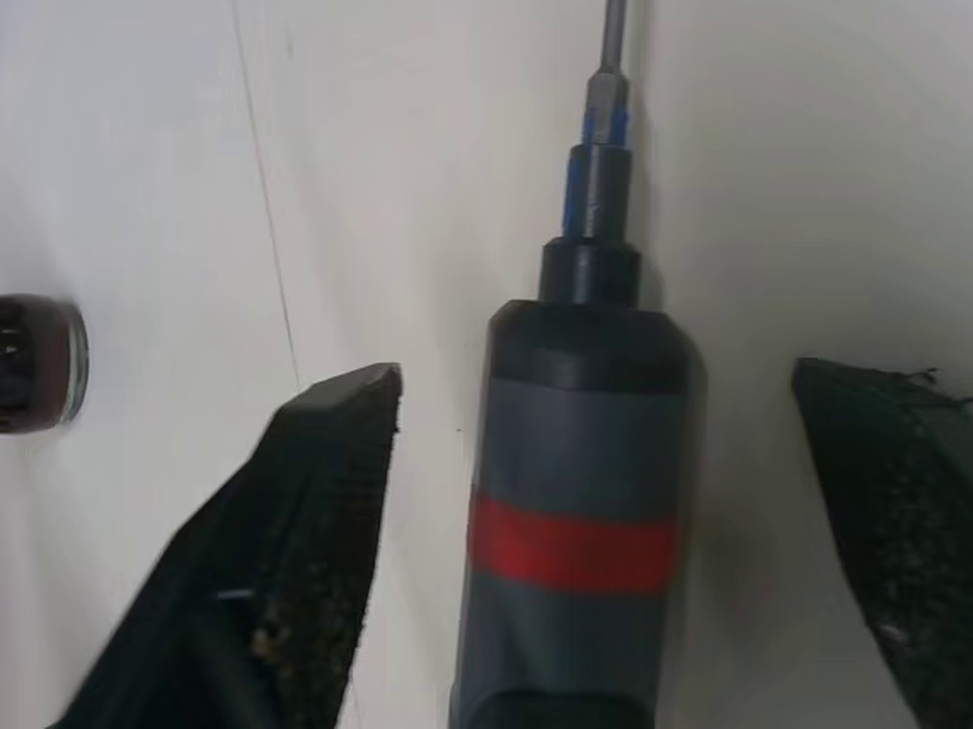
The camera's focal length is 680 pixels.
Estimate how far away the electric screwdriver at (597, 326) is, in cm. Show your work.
Physical span ~ 2.9 cm
Edge pixels: (497, 315), (685, 336)
Span in pixels = sqrt((685 - 497)**2 + (336 - 315)**2) = 189 px
Distance from the camera = focal length * physical span / span in pixels = 680 * 2.9 / 189 = 10.4 cm
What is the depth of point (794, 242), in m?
0.101
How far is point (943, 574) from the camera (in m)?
0.065
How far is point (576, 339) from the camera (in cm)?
9.6
